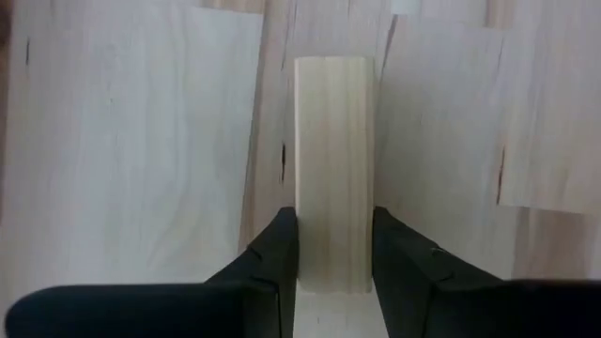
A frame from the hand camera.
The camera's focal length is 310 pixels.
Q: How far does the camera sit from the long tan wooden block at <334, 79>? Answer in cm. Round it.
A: Looks like 9 centimetres.
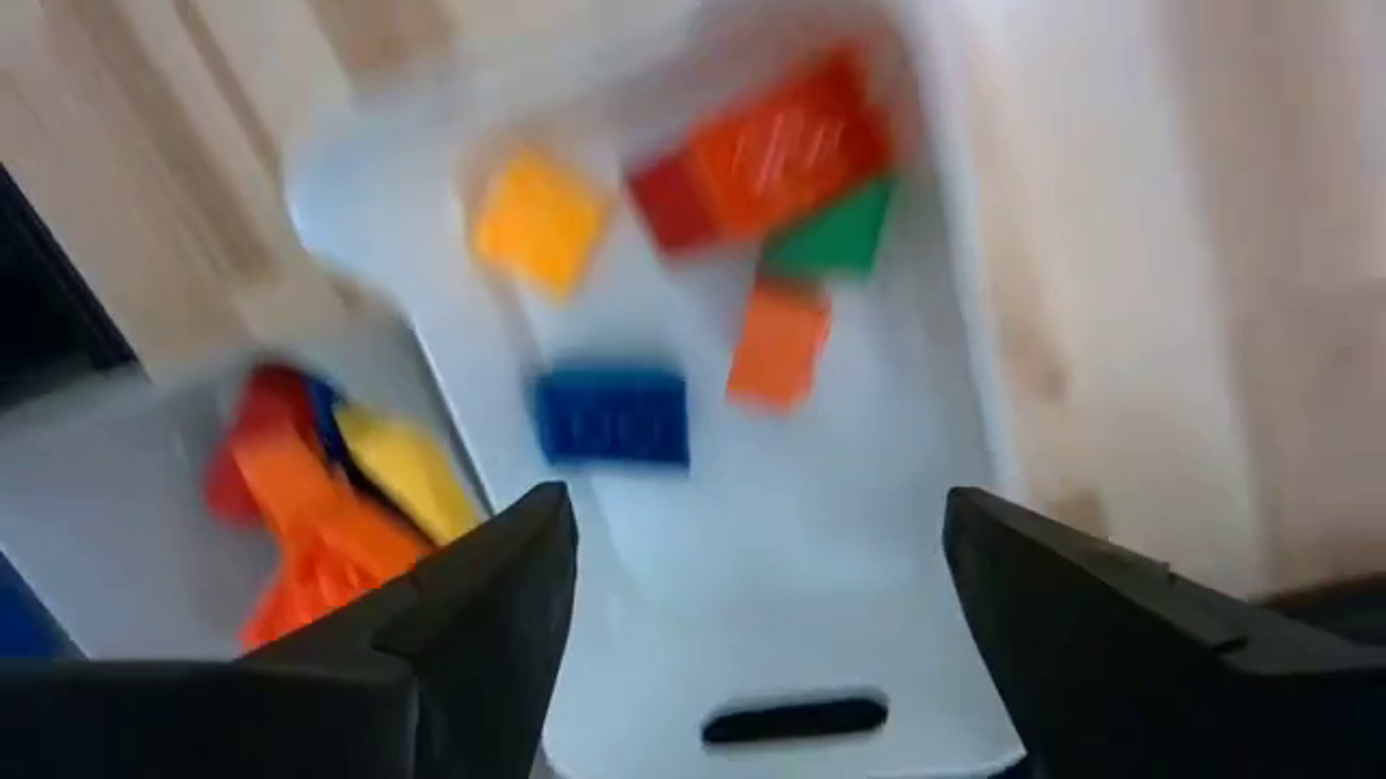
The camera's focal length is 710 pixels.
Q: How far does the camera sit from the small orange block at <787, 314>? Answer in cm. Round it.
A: Looks like 20 centimetres.
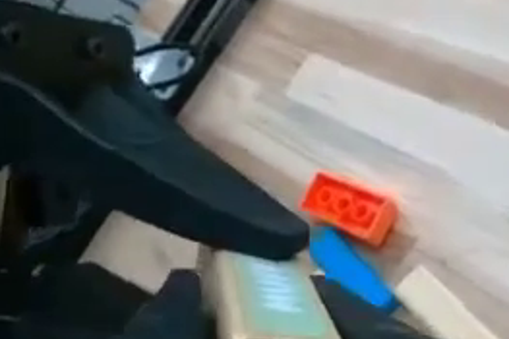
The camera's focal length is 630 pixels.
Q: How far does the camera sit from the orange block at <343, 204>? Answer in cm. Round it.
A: Looks like 42 centimetres.
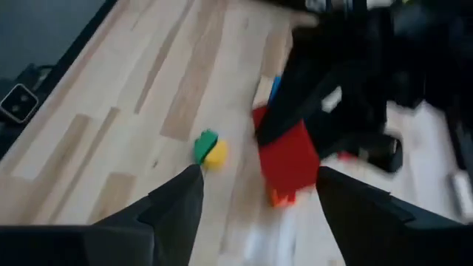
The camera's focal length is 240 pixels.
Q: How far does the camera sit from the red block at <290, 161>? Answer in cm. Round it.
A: Looks like 14 centimetres.
